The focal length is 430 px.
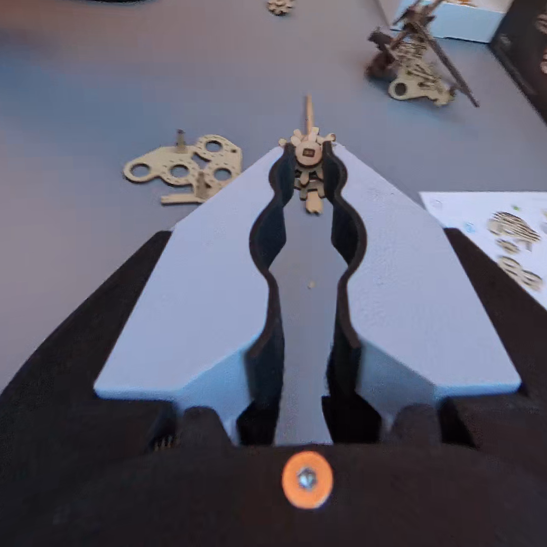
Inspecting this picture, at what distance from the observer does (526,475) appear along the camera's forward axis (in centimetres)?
5.4

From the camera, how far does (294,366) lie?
19.4 cm

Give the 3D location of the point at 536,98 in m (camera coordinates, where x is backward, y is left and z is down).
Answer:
(-0.316, -0.224, -0.149)

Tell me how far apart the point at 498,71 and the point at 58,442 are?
1.381 ft

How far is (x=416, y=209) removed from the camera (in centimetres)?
9.8

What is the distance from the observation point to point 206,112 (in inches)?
10.30

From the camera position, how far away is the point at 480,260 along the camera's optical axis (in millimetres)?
85

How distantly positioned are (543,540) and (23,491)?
0.199 feet

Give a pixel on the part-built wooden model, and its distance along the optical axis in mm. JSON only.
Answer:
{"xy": [414, 63], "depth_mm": 276}

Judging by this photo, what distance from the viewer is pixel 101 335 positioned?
7.9 centimetres

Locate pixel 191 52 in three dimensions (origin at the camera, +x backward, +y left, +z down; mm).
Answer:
(-290, 59, -164)

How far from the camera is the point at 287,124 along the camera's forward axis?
26.7 cm

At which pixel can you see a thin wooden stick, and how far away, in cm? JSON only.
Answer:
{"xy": [308, 110], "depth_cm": 27.3}

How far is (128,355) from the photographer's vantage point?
0.249 feet
